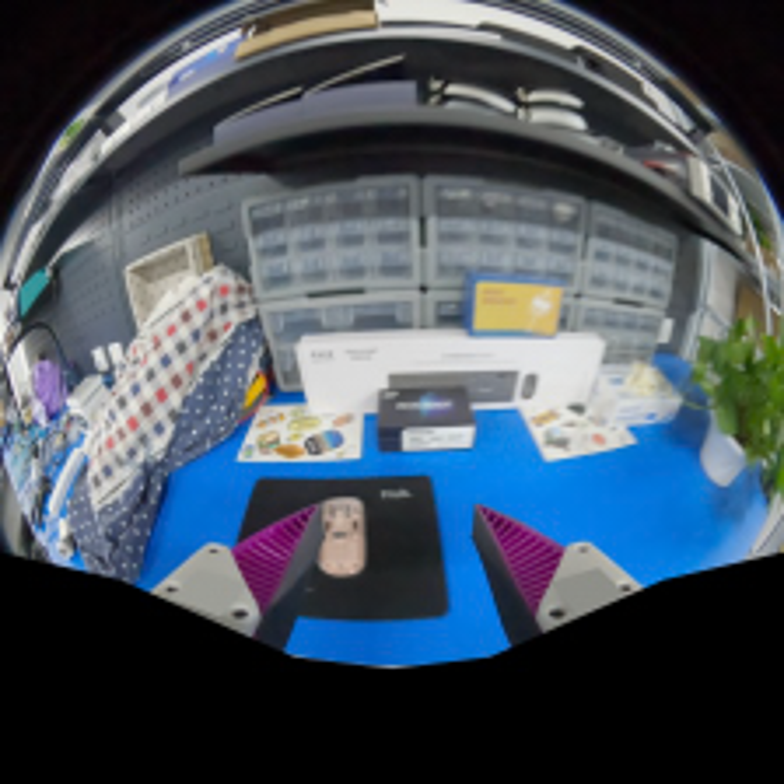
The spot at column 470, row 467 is 0.0 centimetres above the table.
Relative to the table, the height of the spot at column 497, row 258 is 25.7 centimetres.
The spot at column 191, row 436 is 5.1 centimetres above the table.
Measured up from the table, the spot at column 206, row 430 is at 4.9 centimetres.
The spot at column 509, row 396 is 3.0 centimetres above the table.
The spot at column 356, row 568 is 1.6 centimetres above the table.
